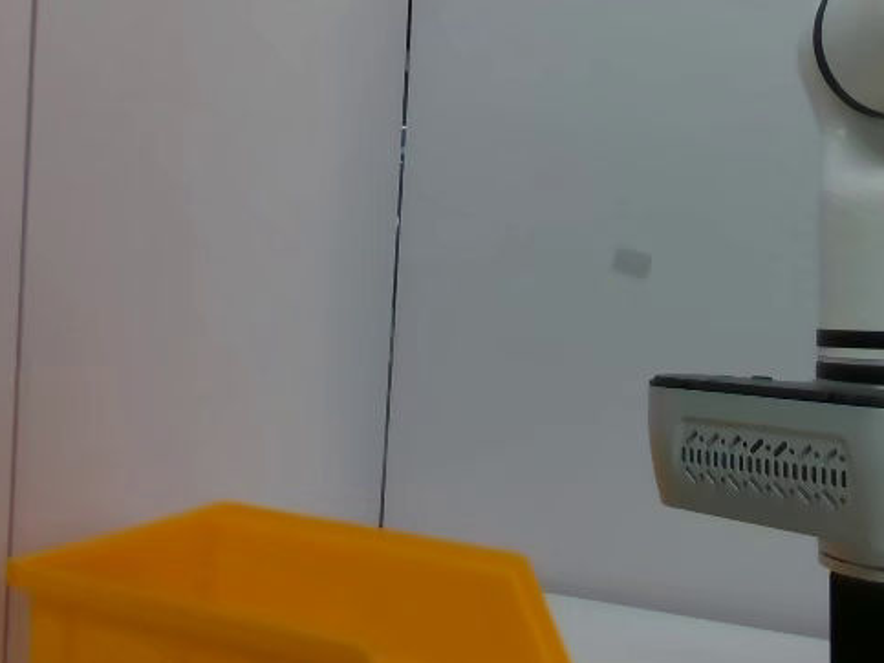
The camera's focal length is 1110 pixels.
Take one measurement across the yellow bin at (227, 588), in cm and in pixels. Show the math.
Physical size ≈ 22.3 cm
Opposite edges: (32, 610), (548, 610)
Size in the image = 548 - 32 = 516 px
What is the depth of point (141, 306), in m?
0.612
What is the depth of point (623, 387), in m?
0.853
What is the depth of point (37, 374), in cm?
54.4
